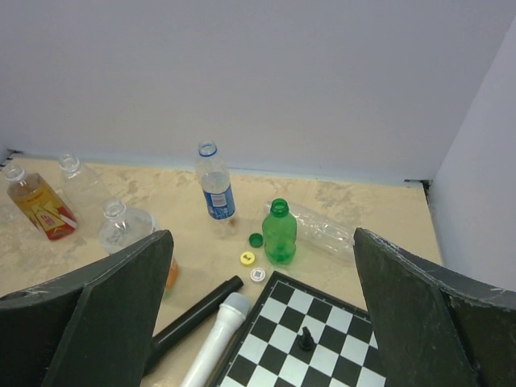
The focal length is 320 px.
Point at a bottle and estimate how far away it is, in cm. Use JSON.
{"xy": [29, 191], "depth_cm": 59.1}
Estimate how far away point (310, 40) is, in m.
0.577
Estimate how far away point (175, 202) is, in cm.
74.9
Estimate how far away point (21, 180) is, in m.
0.582
